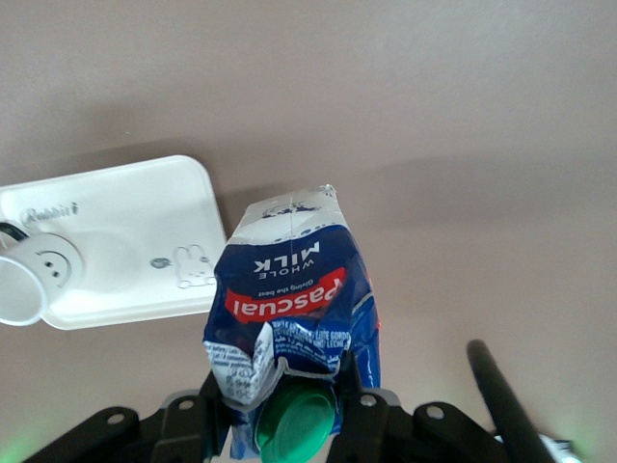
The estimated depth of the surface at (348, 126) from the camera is 43.8 centimetres.
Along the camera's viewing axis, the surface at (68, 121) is 45.0 centimetres out.
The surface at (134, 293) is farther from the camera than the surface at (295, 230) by 34.6 centimetres.
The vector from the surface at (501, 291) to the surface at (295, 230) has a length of 42.8 centimetres.
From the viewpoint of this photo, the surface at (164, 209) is 48.0 centimetres away.
